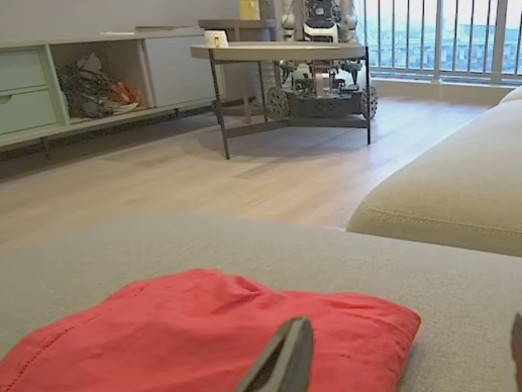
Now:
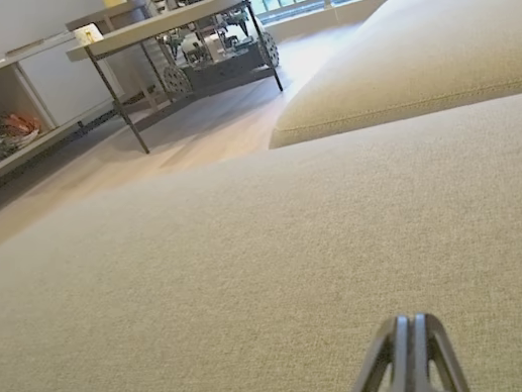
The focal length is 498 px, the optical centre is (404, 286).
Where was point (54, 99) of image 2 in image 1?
[162, 81]
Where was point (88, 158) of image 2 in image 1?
[171, 143]
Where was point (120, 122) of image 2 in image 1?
[213, 120]
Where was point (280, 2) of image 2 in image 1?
[393, 62]
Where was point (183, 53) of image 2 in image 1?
[292, 79]
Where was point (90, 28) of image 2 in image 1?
[219, 34]
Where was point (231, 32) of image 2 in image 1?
[341, 76]
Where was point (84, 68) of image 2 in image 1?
[201, 65]
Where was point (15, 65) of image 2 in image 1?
[141, 41]
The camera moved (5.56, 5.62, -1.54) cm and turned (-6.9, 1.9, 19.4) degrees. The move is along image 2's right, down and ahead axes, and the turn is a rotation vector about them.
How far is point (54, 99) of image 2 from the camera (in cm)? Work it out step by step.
Same point in image 1: (162, 81)
Lens distortion: too large to triangulate
Estimated depth ≈ 233.6 cm
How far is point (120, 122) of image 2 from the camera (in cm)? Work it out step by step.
Same point in image 1: (213, 120)
Lens distortion: small
Corrected for the turn = (213, 120) rotated by (6.9, -1.9, -19.4) degrees = (128, 130)
Disparity in x = 128 - 120 = 8 px, too small to triangulate
Estimated depth ≈ 284.1 cm
